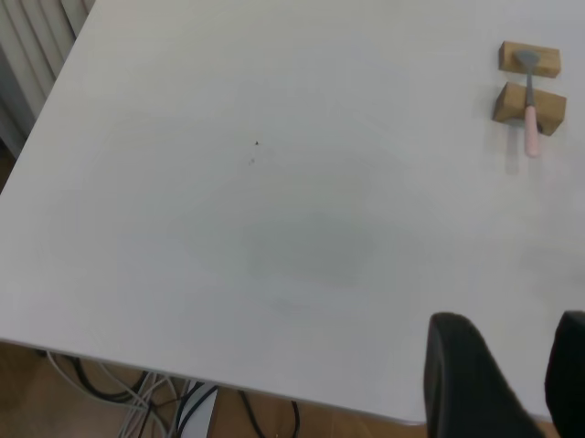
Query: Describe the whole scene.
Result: A mostly bare white table has two wooden blocks near its upper right, with a small utensil that has a grey head and a pink handle resting across them. Dark gripper fingers show at the lower right. Cables lie below the near edge of the table, and a ridged grey surface is visible at the upper left.
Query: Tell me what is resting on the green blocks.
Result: The blocks are brown wood, not green; a small utensil rests on them.
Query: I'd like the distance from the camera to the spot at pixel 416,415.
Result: 45.1cm
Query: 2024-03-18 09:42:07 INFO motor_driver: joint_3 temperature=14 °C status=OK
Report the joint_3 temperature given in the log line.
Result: The joint_3 temperature is 14 °C.
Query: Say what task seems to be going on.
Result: Possibly reaching to pick up the small utensil.
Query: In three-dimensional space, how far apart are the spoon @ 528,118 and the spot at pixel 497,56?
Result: 11.1cm
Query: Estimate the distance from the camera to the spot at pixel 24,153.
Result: 55.2cm
